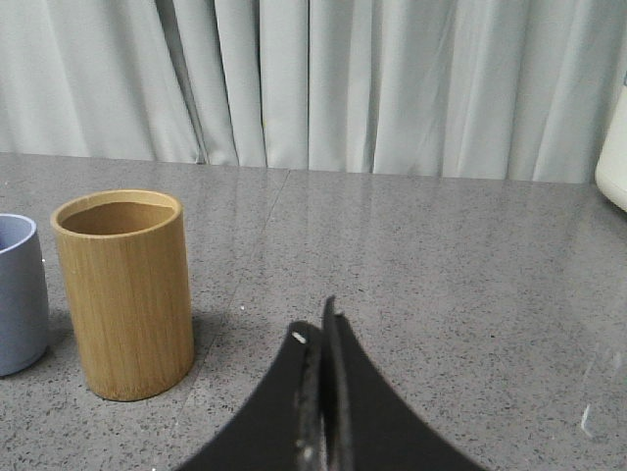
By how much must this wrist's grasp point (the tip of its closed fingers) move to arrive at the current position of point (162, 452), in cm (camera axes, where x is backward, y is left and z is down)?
(-18.9, 9.6, 11.1)

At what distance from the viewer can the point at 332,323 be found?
11.0 centimetres

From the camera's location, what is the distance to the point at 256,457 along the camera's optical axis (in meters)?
0.063

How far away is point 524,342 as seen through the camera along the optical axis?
16.14 inches

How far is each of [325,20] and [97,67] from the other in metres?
0.371

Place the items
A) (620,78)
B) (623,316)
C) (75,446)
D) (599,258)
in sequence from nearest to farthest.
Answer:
(75,446), (623,316), (599,258), (620,78)

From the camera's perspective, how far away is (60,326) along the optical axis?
0.419m

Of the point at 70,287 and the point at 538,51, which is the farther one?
the point at 538,51

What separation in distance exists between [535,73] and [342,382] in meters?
0.756

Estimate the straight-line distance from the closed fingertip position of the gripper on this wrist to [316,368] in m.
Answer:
0.026

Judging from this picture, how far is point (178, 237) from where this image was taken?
12.85 inches

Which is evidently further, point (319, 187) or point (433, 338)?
point (319, 187)

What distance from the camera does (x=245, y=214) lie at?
0.640 metres

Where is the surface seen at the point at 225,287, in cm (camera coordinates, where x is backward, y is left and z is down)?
(-48.1, 8.4, 6.2)

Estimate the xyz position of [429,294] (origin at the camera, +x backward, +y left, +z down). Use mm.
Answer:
(-475, -117, 69)

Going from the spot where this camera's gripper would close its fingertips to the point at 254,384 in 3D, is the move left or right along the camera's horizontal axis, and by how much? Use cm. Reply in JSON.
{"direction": "left", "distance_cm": 4.5}

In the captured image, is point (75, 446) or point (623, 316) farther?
point (623, 316)

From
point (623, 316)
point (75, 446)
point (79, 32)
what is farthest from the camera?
point (79, 32)

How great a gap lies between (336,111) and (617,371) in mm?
528

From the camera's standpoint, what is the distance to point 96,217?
353mm

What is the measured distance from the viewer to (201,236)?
22.77 inches

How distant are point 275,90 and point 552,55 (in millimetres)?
409

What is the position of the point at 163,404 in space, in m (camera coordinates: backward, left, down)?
(-0.341, 0.103, 0.126)

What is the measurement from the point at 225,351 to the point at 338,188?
1.285 feet

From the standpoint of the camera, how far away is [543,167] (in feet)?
2.517

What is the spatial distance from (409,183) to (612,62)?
327mm

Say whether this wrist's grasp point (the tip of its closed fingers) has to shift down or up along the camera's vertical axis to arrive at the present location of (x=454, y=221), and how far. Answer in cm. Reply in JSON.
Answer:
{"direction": "up", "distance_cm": 3.6}
